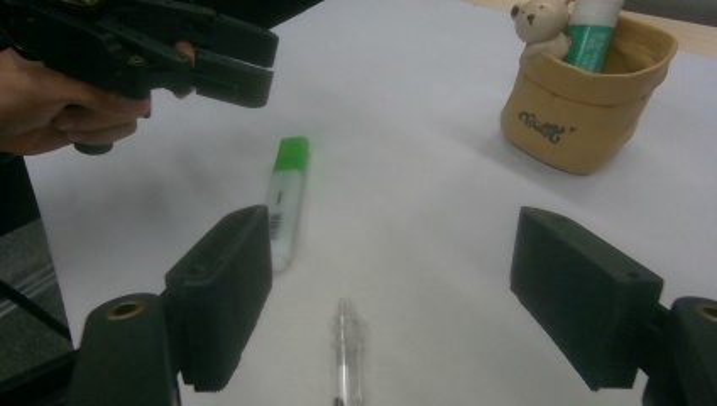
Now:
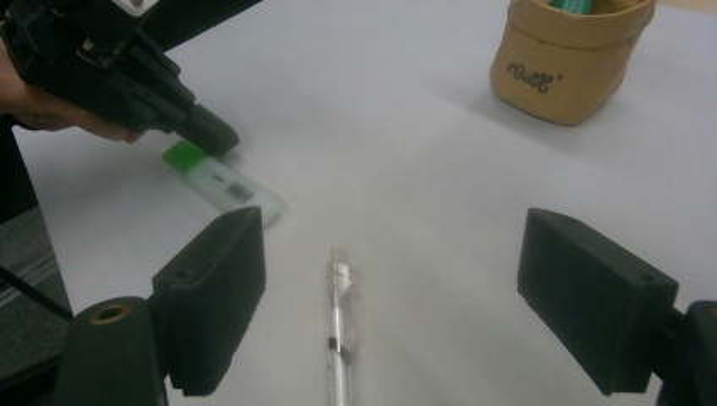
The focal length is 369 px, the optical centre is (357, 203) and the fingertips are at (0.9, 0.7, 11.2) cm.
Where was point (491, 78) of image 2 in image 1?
[502, 122]
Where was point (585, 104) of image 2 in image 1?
[596, 155]
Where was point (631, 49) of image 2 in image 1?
[644, 106]
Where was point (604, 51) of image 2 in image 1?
[617, 108]
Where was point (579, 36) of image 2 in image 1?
[592, 93]
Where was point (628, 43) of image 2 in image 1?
[641, 100]
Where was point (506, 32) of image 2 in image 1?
[518, 82]
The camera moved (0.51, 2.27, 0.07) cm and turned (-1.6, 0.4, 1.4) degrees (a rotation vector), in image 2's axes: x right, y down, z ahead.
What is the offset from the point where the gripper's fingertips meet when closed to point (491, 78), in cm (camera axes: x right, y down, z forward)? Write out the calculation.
In image 1: (502, 122)
Lens distortion: small
Corrected for the turn = (502, 122) rotated by (1.6, -0.4, -1.4) degrees = (498, 108)
Disparity in y = 108 − 78 = 30 px
Pixels from centre = 108 − 203 = -95 px
Depth = (focal length × move down − pixels from centre × move ahead) / disparity = (369 × 2.27 − (-95) × 0.07) / 30 = (837.63 − (-6.65)) / 30 = 844.28 / 30 = 28.1 cm
Right of the camera = (x − centre x) × depth / focal length = (491 − 357) × 28.1 / 369 = 10.2 cm
Down from the camera = (y − centre y) × depth / focal length = (78 − 203) × 28.1 / 369 = -9.5 cm
Offset = (right, down, depth) − fingertips = (10.2, -9.5, 28.1) − (0.9, 0.7, 11.2) = (9.3, -10.2, 16.9) cm
Would closing now pinch that exact spot? no
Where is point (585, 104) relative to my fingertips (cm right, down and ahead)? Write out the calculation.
In image 1: (596, 155)
Lens distortion: small
Corrected for the turn = (596, 155) rotated by (1.6, -0.4, -1.4) degrees = (592, 139)
Disparity in y = 139 − 104 = 35 px
Pixels from centre = 139 − 203 = -64 px
Depth = (focal length × move down − pixels from centre × move ahead) / disparity = (369 × 2.27 − (-64) × 0.07) / 35 = (837.63 − (-4.48)) / 35 = 842.11 / 35 = 24.1 cm
Right of the camera = (x − centre x) × depth / focal length = (585 − 357) × 24.1 / 369 = 14.9 cm
Down from the camera = (y − centre y) × depth / focal length = (104 − 203) × 24.1 / 369 = -6.5 cm
Offset = (right, down, depth) − fingertips = (14.9, -6.5, 24.1) − (0.9, 0.7, 11.2) = (14.0, -7.2, 12.9) cm
Would closing now pinch that exact spot? no
